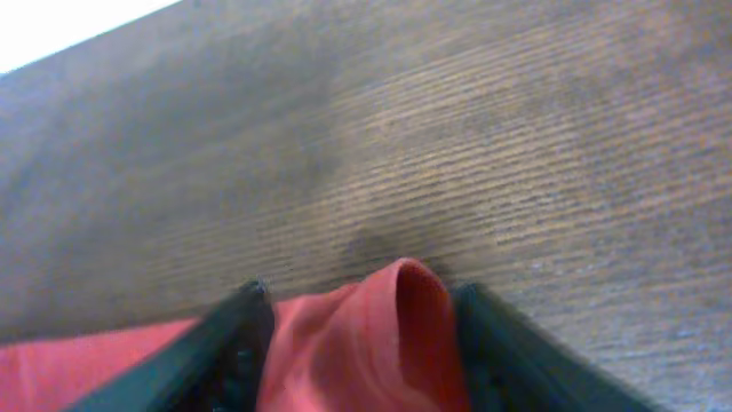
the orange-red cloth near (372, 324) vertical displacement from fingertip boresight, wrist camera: up by 3 millimetres
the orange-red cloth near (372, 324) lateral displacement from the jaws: right by 3 millimetres
